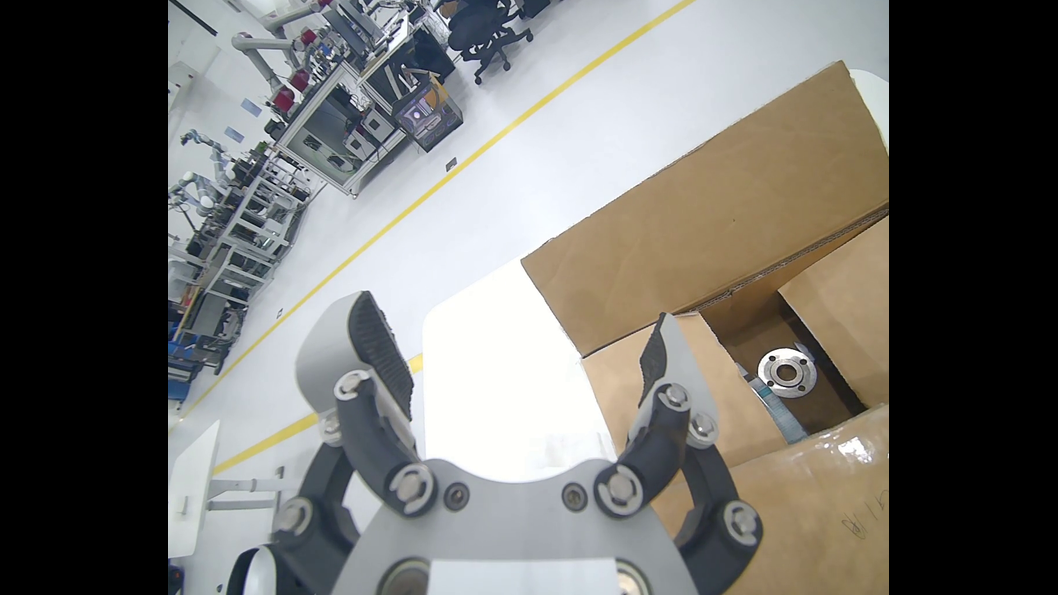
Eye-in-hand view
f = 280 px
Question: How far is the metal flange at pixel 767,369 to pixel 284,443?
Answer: About 2.81 metres

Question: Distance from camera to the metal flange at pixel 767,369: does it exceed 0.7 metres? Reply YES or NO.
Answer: NO

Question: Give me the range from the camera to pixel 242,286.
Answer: About 3.63 metres

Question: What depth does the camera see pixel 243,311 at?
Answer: About 3.64 metres

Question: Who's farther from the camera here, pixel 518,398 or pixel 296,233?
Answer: Pixel 296,233

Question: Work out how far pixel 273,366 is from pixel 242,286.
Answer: About 2.17 metres

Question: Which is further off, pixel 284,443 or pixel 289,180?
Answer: Pixel 289,180

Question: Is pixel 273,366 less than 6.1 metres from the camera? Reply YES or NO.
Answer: YES

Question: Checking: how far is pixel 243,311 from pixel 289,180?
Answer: About 2.20 metres

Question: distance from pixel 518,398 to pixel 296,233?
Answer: About 4.75 metres

